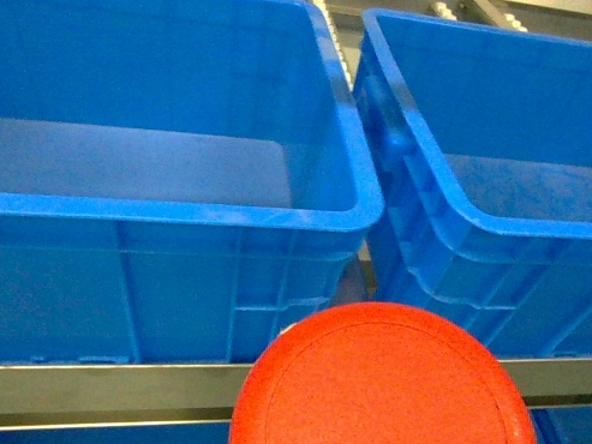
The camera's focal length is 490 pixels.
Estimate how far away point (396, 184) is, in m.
0.372
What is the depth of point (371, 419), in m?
0.065
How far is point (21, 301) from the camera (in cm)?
28.0
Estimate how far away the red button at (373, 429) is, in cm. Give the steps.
Actual span ≈ 4.0 cm
Opposite edges: (229, 429), (533, 429)
Span in the image = 533 − 229 = 304 px
Depth = focal length × actual span / span in the image = 490 × 4.0 / 304 = 6.4 cm
